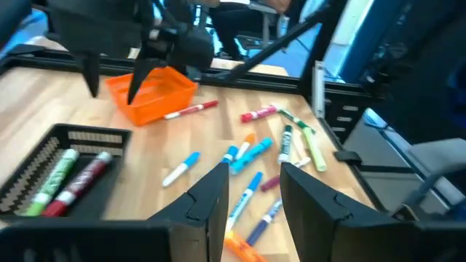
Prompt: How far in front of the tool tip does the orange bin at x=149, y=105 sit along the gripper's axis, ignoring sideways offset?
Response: 0.329 meters

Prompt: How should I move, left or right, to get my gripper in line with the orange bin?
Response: Left

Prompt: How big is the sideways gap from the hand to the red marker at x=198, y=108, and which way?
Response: 0.092 meters left

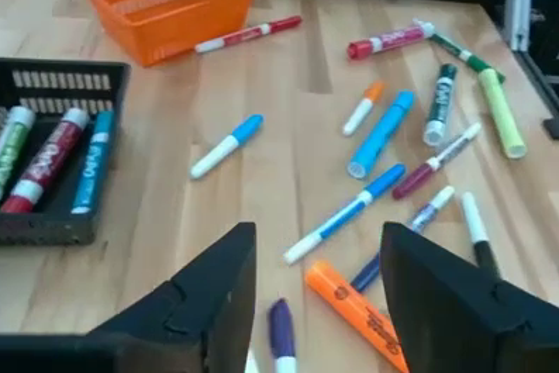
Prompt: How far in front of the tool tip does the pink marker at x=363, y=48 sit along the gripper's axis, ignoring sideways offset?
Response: 0.407 meters

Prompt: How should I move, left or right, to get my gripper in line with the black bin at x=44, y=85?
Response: Left

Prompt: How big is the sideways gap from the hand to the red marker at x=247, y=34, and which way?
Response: 0.048 meters left

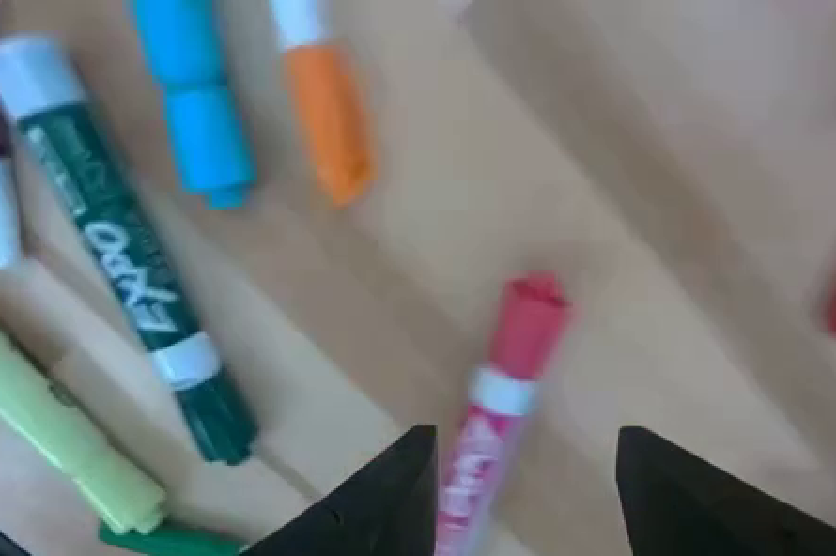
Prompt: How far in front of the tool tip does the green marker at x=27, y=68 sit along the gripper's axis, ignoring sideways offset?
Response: 0.057 meters

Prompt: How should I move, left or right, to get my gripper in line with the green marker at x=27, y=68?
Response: Left

